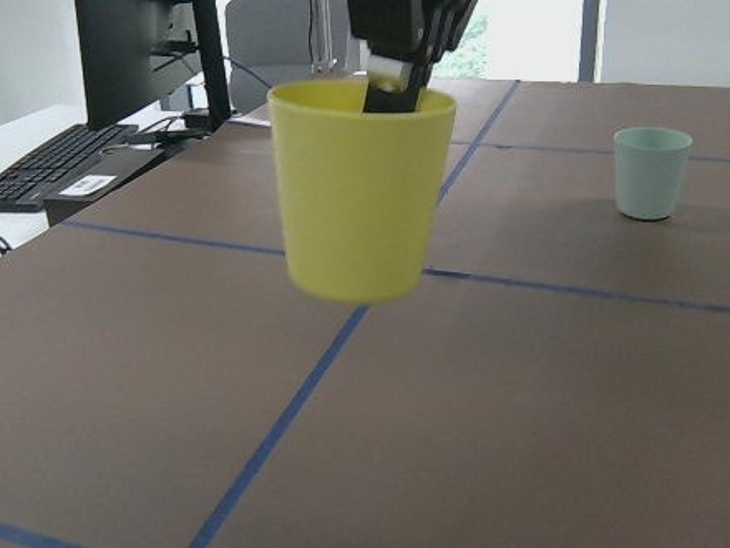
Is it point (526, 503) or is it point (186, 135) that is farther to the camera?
point (186, 135)

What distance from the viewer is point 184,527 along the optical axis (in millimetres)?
458

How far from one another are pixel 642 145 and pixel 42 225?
83.2 centimetres

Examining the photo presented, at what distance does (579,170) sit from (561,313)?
359mm

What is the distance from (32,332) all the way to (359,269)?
1.412 feet

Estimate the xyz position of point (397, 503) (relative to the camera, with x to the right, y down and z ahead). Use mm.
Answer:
(19, 137, 472)

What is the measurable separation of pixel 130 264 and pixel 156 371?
0.665ft

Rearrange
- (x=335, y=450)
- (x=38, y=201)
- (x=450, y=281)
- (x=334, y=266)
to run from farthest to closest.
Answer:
(x=38, y=201) > (x=450, y=281) > (x=335, y=450) > (x=334, y=266)

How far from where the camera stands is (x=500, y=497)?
18.70 inches

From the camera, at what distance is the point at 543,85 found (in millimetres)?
1353

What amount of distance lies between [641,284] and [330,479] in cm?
36.5

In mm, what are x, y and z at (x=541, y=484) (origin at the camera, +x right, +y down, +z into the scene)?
(108, 128, 485)

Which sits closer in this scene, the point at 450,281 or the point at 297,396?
the point at 297,396

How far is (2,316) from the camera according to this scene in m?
0.683

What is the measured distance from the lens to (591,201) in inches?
34.71

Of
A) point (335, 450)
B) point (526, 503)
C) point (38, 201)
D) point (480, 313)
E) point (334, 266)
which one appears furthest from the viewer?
point (38, 201)

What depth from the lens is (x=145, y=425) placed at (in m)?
0.541

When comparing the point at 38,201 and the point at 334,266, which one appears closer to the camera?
the point at 334,266

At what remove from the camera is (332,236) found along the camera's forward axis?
33.0 cm

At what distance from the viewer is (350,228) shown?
0.326m

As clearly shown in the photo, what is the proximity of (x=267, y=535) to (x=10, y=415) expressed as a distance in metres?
0.230

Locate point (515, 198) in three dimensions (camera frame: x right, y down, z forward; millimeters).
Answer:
(174, -88, 898)

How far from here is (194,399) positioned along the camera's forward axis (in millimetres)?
568
